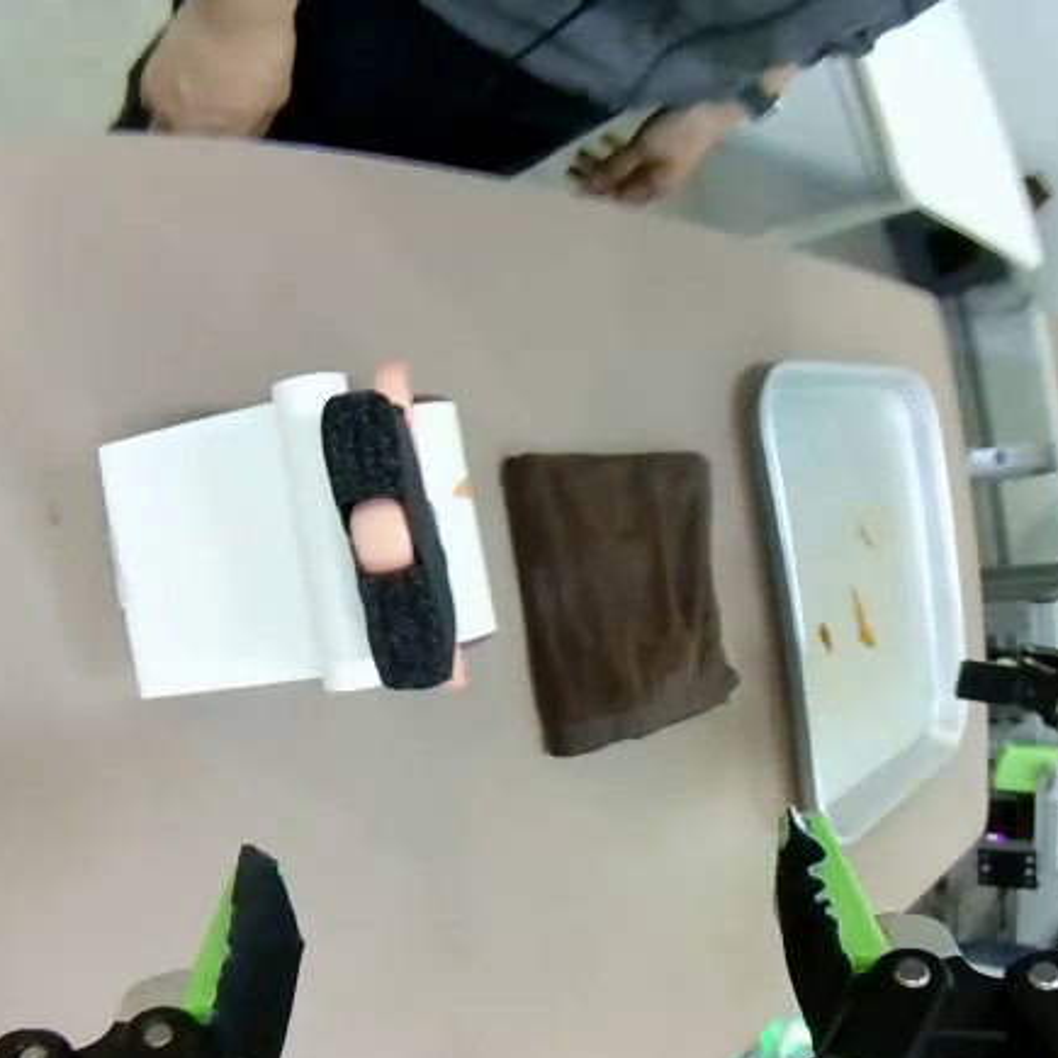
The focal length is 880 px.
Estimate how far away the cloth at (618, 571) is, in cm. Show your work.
Real span ~ 16.1 cm
Opposite edges: (602, 456), (643, 736)
Span in pixels = sqrt((643 - 602)**2 + (736 - 456)**2) = 283 px
Depth = focal length * real span / span in pixels = 880 * 16.1 / 283 = 50.1 cm
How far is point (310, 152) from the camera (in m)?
0.386
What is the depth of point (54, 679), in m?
0.316
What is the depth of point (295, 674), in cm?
31.4
